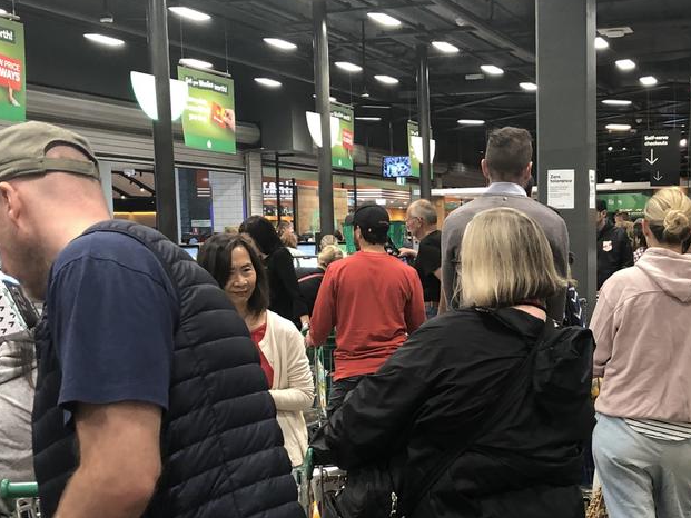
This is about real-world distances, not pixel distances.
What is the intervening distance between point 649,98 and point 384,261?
20.6 m

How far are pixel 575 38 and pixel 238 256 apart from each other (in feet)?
13.5

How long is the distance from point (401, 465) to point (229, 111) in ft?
36.9

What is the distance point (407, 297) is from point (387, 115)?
2191cm

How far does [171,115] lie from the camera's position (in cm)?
1074

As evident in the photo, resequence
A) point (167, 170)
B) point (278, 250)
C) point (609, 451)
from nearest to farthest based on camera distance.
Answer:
point (609, 451), point (278, 250), point (167, 170)

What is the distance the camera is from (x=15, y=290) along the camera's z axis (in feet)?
8.82

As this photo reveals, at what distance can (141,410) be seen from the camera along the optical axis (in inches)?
54.5

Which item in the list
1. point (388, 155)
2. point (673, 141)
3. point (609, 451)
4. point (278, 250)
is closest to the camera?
point (609, 451)

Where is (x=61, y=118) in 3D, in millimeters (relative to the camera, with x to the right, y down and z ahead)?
(-4940, -2526, 15003)

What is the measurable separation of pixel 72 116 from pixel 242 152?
5105mm

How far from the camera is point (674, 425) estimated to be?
8.98ft

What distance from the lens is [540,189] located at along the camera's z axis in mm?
6380

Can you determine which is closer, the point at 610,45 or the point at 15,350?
the point at 15,350

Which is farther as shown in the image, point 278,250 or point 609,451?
point 278,250

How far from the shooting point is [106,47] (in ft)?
52.1

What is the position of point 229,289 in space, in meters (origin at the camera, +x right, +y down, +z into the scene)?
(-0.46, 0.13, 3.39)

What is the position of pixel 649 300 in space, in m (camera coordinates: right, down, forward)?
(1.14, 0.16, 2.78)

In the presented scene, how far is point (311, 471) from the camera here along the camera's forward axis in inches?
94.2

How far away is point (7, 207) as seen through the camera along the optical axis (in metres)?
1.59

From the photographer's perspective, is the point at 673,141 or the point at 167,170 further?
the point at 673,141

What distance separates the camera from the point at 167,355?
1424 millimetres

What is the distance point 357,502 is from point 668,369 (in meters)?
1.48
